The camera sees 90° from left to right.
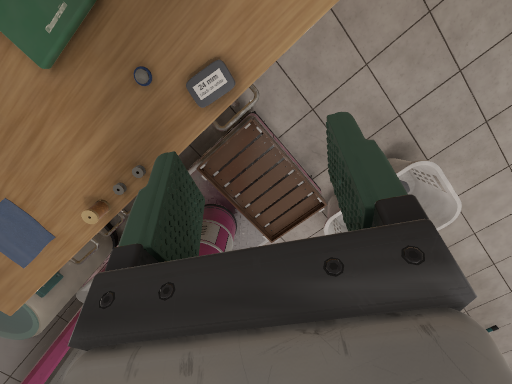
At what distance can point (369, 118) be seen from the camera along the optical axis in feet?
4.190

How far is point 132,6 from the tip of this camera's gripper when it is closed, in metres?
0.387

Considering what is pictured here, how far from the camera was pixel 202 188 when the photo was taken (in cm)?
120.5

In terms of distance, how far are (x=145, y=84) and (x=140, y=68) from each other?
0.076 ft

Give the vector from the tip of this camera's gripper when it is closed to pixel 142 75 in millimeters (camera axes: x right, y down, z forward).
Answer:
(-177, -166, 267)

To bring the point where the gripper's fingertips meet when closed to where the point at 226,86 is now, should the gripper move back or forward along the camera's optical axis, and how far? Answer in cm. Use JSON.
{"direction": "forward", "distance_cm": 25.9}

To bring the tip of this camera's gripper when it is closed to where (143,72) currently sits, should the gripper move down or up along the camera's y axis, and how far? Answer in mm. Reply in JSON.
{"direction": "up", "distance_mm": 170}

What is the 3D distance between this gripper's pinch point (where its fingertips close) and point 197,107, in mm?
330

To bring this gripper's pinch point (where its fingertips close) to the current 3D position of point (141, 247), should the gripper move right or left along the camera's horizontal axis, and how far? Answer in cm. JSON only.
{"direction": "left", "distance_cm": 4.0}

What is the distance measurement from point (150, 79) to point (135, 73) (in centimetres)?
2.3

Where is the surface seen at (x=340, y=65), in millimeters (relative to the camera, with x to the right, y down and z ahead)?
(391, -586, 1183)

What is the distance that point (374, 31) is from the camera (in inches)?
44.13

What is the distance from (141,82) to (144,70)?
0.019 meters

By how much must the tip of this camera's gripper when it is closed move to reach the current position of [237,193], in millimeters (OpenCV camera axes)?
(-87, 22, 1061)

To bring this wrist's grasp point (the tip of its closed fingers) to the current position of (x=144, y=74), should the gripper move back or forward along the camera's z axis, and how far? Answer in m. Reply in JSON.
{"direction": "forward", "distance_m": 0.266}

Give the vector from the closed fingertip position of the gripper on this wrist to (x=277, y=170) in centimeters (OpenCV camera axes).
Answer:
(9.5, -8.1, 100.4)

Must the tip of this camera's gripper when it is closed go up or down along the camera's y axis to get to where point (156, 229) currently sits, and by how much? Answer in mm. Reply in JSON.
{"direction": "down", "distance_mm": 29}

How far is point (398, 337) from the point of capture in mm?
49

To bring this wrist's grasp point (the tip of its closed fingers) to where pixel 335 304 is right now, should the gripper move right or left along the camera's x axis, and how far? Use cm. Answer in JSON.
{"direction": "right", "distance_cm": 1.7}

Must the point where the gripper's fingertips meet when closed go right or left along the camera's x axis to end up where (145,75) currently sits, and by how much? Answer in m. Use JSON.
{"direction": "left", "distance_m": 0.172}
